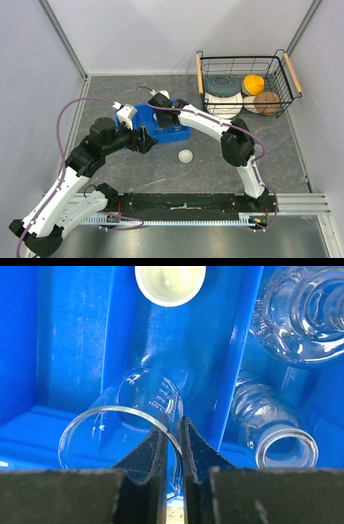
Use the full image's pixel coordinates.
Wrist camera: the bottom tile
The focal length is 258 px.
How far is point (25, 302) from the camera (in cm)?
19.6
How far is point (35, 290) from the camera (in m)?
0.204
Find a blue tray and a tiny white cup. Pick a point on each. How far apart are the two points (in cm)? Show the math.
Blue tray: at (240, 339), depth ≈ 16.3 cm
Tiny white cup: at (170, 267), depth ≈ 18.7 cm
Gap across the image ≈ 7.3 cm
Depth gap = 18.7 − 16.3 = 2.4 cm
Distance = √(gap across the image² + depth gap²) = √(7.3² + 2.4²) = 7.7 cm
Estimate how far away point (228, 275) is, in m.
0.196
